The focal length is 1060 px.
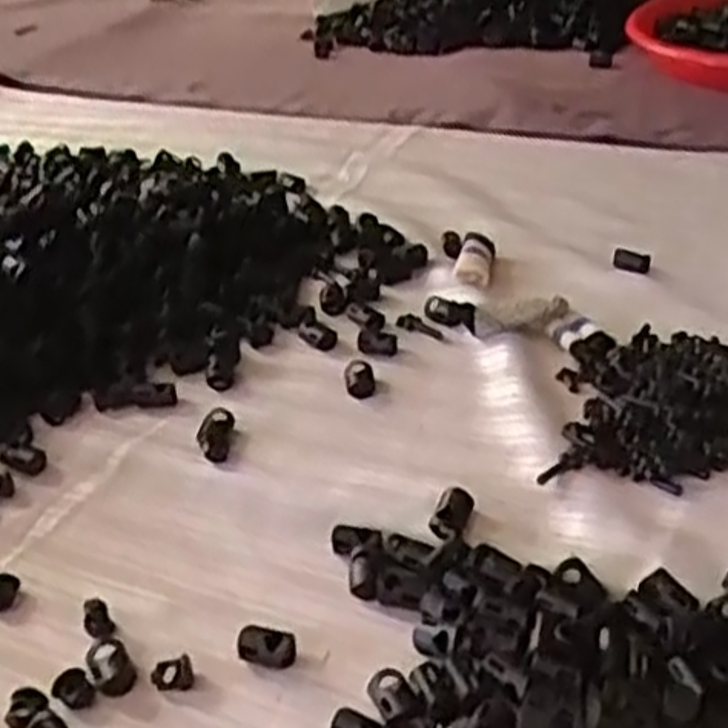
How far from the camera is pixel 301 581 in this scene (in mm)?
410

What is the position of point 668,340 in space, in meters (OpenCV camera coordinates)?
(0.144, -0.011, 0.498)

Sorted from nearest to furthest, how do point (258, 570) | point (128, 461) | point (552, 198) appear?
point (258, 570) < point (128, 461) < point (552, 198)

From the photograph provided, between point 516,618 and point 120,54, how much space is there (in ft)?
2.336

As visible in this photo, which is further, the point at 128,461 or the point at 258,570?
the point at 128,461

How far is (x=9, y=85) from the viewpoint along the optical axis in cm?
91.7

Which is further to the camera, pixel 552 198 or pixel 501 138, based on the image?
pixel 501 138

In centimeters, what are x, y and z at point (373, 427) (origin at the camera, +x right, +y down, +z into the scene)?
(0.5, 2.8, 47.5)

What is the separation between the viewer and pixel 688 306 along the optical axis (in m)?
0.512

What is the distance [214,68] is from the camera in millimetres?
871

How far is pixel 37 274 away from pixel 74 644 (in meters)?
0.213

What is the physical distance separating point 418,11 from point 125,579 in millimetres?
616

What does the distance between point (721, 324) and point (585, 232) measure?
11.7 centimetres

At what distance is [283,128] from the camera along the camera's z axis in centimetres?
74.7

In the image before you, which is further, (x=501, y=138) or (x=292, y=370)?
(x=501, y=138)

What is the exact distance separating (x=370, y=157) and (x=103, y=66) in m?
0.341

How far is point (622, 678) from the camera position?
0.345 metres

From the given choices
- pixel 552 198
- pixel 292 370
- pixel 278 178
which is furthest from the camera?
pixel 278 178

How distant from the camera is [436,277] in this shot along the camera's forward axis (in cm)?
56.7

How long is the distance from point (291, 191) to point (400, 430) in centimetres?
25.6

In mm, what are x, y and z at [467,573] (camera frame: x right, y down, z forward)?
(38, 77, 393)

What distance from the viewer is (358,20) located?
3.053ft

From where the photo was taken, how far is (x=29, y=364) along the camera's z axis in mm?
514
